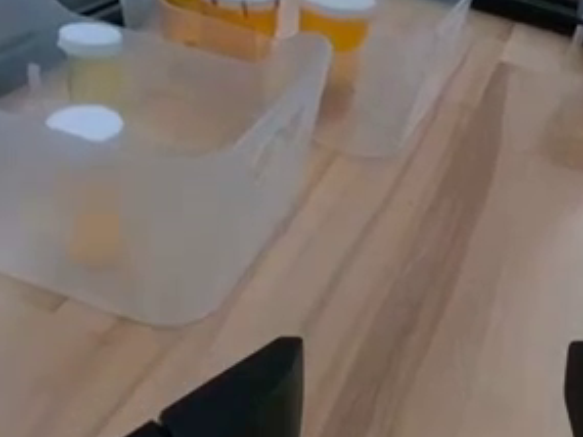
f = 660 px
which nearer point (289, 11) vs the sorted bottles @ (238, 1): The sorted bottles @ (238, 1)
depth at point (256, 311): 28.1 cm
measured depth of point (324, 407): 24.3 cm
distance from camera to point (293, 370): 9.7 cm
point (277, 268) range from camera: 30.4 cm
